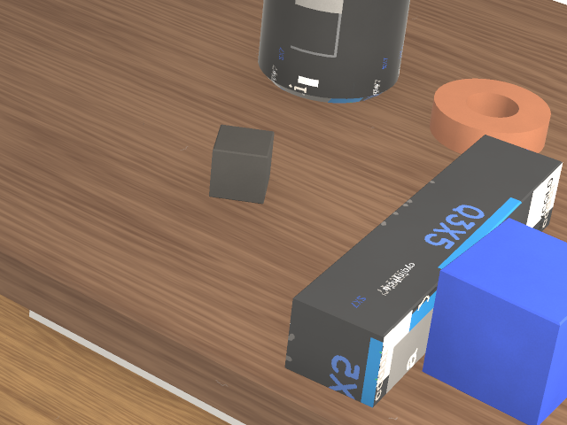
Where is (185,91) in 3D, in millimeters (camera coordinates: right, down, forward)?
(-60, -74, 900)

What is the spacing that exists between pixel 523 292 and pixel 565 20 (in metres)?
0.453

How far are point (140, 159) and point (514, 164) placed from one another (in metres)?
0.206

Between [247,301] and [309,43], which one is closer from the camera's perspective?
[247,301]

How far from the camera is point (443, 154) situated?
86.2 cm

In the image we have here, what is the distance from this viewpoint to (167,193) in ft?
2.610

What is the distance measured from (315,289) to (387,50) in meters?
0.276

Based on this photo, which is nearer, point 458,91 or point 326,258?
point 326,258

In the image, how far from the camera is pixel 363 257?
685 mm

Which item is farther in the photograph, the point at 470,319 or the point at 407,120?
the point at 407,120

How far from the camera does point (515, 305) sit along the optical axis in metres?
0.633

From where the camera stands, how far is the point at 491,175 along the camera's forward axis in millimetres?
763

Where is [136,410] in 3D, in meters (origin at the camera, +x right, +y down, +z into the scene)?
(-0.190, 0.256, 1.916)

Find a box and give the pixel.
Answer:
(402,266)

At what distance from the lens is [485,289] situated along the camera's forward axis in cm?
64.0

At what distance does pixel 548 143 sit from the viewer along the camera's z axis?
2.907 ft

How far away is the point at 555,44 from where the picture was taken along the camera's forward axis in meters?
1.012

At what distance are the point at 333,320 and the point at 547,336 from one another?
92 mm
